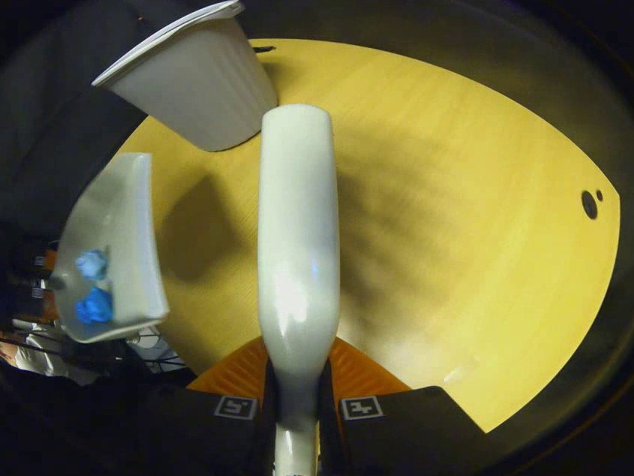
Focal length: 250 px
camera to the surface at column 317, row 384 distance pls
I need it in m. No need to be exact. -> 0.09 m.
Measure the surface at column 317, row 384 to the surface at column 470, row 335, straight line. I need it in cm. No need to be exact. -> 23 cm.
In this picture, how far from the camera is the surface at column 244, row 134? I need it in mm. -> 337 mm.
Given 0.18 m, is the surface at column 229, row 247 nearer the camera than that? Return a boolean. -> False
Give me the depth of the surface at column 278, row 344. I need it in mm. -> 90 mm.
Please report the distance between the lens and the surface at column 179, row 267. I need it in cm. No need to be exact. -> 33 cm.
